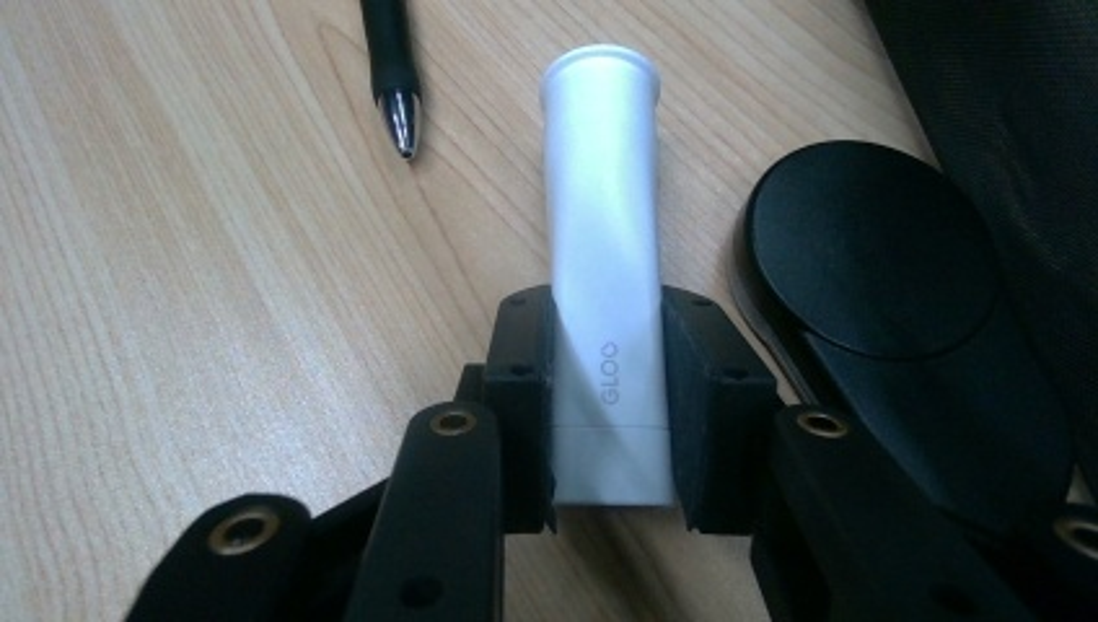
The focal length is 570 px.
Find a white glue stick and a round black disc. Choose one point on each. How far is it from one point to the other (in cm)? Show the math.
White glue stick: pixel (602, 260), depth ≈ 9.2 cm
Round black disc: pixel (855, 244), depth ≈ 10.7 cm
Difference across the image ≈ 5.0 cm
Depth difference = 10.7 − 9.2 = 1.5 cm
Straight-line distance = √(difference across the image² + depth difference²) = √(5.0² + 1.5²) = 5.2 cm
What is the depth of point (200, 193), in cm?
13.1
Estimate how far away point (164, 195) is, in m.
0.130
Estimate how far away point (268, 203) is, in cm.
13.0
